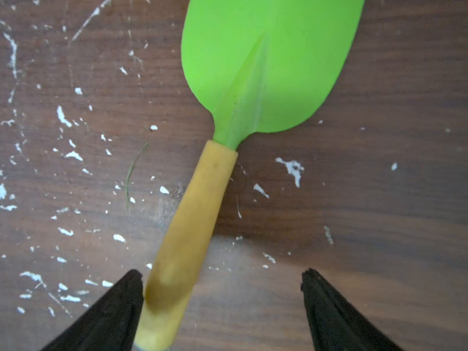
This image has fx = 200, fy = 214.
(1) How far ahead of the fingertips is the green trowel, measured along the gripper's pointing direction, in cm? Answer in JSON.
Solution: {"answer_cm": 4.7}
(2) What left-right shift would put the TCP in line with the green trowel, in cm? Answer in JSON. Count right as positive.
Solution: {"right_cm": 2.1}
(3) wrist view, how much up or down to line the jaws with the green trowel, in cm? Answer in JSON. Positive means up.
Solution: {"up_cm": 9.4}
